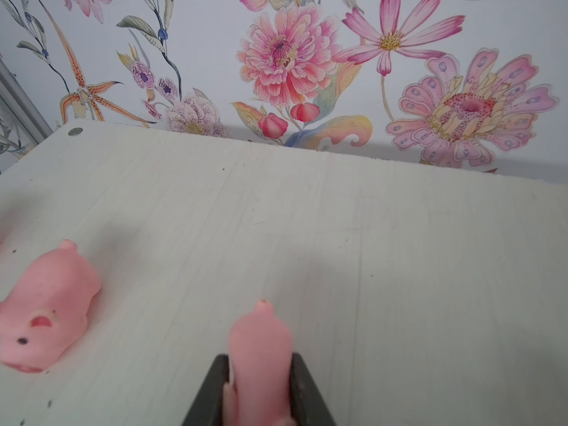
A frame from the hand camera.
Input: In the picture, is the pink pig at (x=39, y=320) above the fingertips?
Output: yes
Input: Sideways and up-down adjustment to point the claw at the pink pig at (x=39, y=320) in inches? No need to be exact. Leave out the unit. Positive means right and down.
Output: -3, 0
